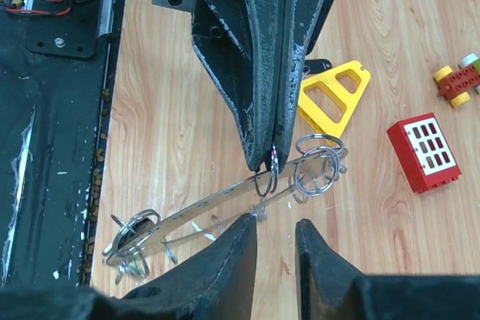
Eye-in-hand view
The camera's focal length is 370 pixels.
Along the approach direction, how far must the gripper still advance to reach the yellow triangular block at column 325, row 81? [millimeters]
343 mm
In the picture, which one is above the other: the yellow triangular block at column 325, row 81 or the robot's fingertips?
The yellow triangular block at column 325, row 81
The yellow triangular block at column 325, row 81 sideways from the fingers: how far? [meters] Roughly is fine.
Right: 0.05 m
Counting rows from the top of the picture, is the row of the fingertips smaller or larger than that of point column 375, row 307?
Smaller
